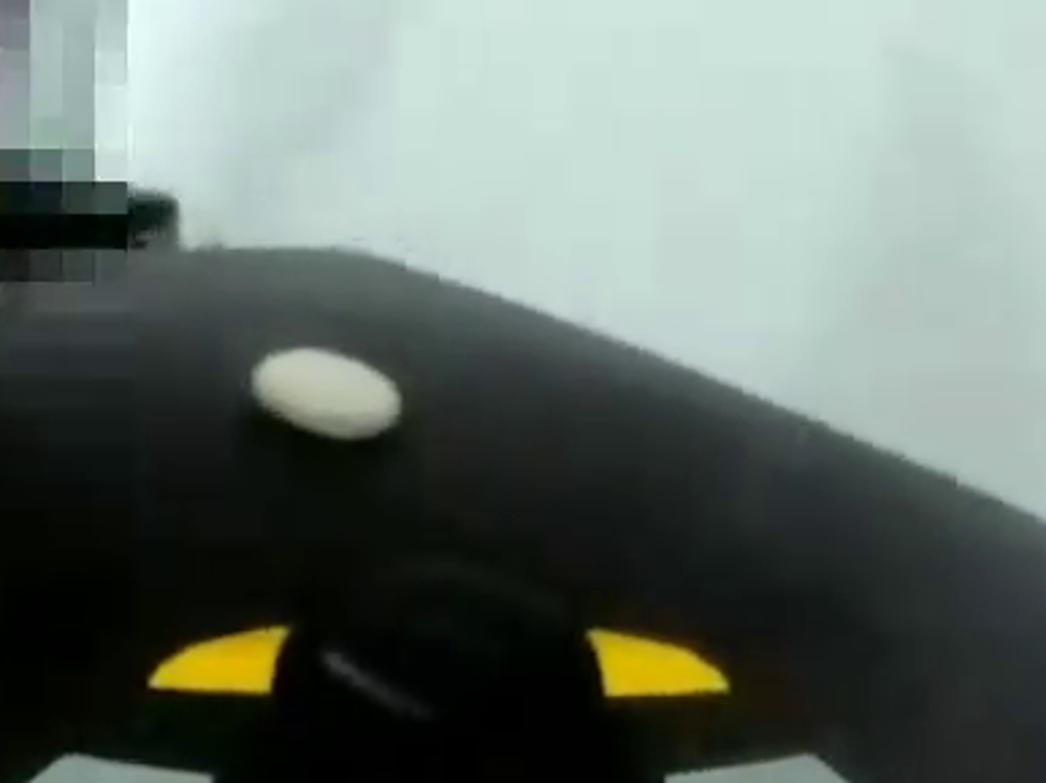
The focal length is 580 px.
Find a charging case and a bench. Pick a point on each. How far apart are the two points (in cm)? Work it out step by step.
Charging case: pixel (323, 394), depth ≈ 22.3 cm
Bench: pixel (789, 535), depth ≈ 20.6 cm
Difference in the image plane ≈ 20.4 cm
Depth difference = 22.3 − 20.6 = 1.7 cm
Distance = √(difference in the image plane² + depth difference²) = √(20.4² + 1.7²) = 20.5 cm
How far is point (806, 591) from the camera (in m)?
0.168
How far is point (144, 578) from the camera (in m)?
0.133
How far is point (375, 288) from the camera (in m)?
0.516
